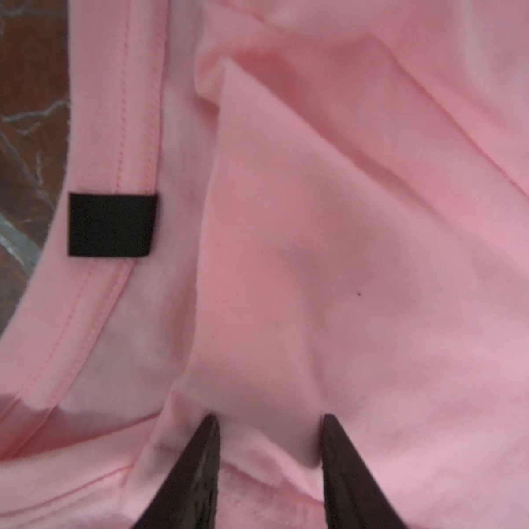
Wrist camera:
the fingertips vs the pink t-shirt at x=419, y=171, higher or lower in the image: lower
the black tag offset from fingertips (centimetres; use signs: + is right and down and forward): [-4.1, -6.1, +1.5]
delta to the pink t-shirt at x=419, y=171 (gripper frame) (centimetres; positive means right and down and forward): [+4.4, -7.2, +2.4]
